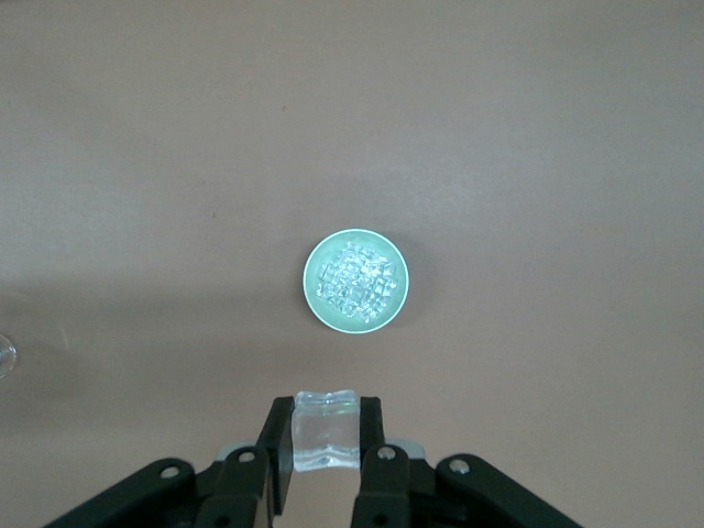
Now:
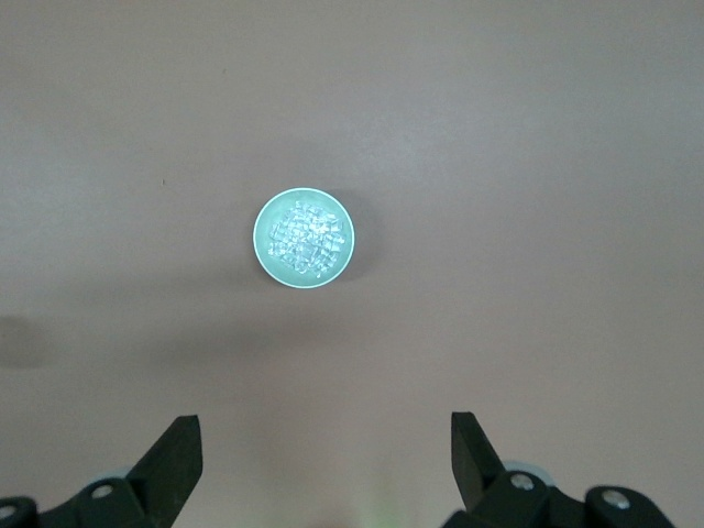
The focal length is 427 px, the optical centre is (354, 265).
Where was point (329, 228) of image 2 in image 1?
[381, 271]
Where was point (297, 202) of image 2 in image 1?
[349, 243]
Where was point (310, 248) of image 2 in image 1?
[360, 291]
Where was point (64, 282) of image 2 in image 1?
[105, 312]
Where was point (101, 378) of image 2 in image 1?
[132, 415]
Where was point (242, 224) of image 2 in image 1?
[290, 263]
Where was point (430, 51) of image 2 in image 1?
[493, 97]
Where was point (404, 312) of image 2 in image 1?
[453, 364]
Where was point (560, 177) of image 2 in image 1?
[625, 230]
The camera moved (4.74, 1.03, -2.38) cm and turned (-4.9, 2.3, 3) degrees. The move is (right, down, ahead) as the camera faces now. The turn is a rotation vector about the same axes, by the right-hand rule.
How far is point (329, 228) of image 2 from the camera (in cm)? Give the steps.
Match in image 1: (381, 271)
Lens distortion: small
With the camera's turn undone = (381, 271) rotated by (4.9, -2.3, -3) degrees = (363, 233)
Shift in x = 363 − 329 = 34 px
Pixels from centre = 363 − 354 = 9 px
Depth = (focal length × move right − pixels from centre × move ahead) / shift = (427 × 4.74 − 9 × (-2.38)) / 34 = (2023.98 − (-21.42)) / 34 = 2045.4 / 34 = 60.2 cm
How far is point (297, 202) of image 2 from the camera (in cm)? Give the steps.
Match in image 1: (349, 243)
Lens distortion: small
With the camera's turn undone = (349, 243) rotated by (4.9, -2.3, -3) degrees = (330, 207)
Shift in x = 330 − 297 = 33 px
Pixels from centre = 330 − 354 = -24 px
Depth = (focal length × move right − pixels from centre × move ahead) / shift = (427 × 4.74 − (-24) × (-2.38)) / 33 = (2023.98 − 57.12) / 33 = 1966.86 / 33 = 59.6 cm
